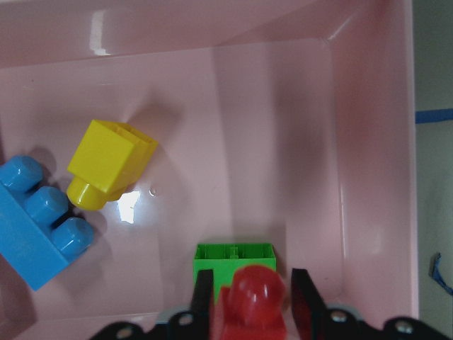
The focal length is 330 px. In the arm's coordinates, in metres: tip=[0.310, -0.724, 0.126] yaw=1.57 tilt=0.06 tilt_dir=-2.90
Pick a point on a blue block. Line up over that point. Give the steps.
Blue block: pixel (39, 248)
Where the gripper would land: (252, 288)
Offset right in the picture: about -0.157 m
Offset up in the picture: about -0.003 m
Picture right, in the arm's axes = (cos(yaw), sin(yaw)) = (cos(1.57), sin(1.57)) = (0.001, 1.000)
Picture up, in the arm's axes = (-sin(yaw), cos(yaw)) = (-1.000, 0.001)
Move = offset right * picture right + offset up * picture up = -0.157 * (0.001, 1.000) + (-0.003) * (-1.000, 0.001) = (0.003, -0.157) m
New position = tip + move = (0.310, -0.724) + (0.003, -0.157) = (0.313, -0.881) m
Distance to move = sqrt(0.003^2 + (-0.157)^2) = 0.157 m
Lined up to begin with (within 0.02 m)? 0.157 >= 0.02, so no
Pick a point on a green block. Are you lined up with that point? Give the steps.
Green block: pixel (224, 258)
Where the gripper would land: (252, 288)
Offset right in the picture: about -0.017 m
Offset up in the picture: about -0.018 m, after correcting for the viewing angle (in raw pixels, the point is above the landing spot)
Picture right, in the arm's axes = (cos(yaw), sin(yaw)) = (cos(1.57), sin(1.57)) = (0.001, 1.000)
Picture up, in the arm's axes = (-sin(yaw), cos(yaw)) = (-1.000, 0.001)
Move = offset right * picture right + offset up * picture up = -0.017 * (0.001, 1.000) + (-0.018) * (-1.000, 0.001) = (0.018, -0.017) m
New position = tip + move = (0.310, -0.724) + (0.018, -0.017) = (0.328, -0.741) m
Distance to move = sqrt(0.018^2 + (-0.017)^2) = 0.025 m
Lined up (within 0.02 m)? 0.025 >= 0.02, so no
